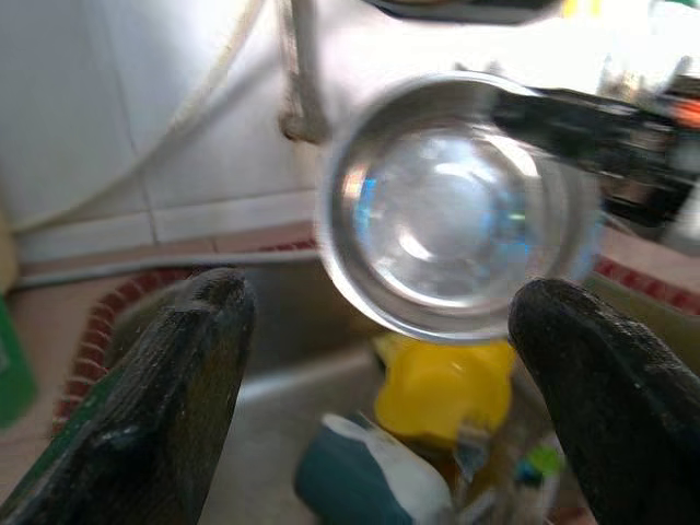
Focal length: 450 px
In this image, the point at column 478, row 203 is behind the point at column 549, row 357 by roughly 16 centimetres.
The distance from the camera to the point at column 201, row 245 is 47 centimetres.
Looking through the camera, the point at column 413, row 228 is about 25 centimetres away.
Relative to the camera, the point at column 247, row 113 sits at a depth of 46 centimetres.
